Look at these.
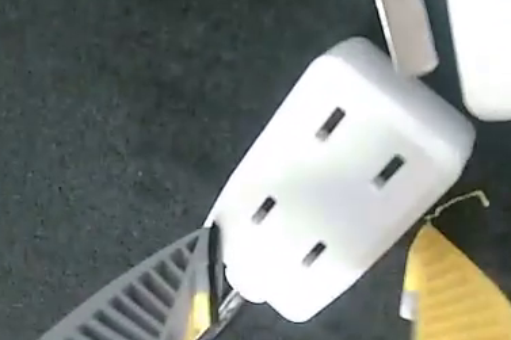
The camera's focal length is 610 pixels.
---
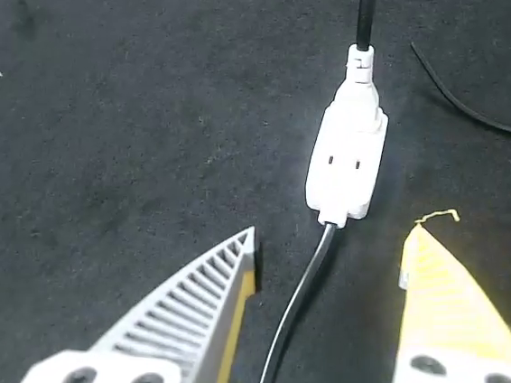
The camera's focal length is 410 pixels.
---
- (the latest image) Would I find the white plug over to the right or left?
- Right.
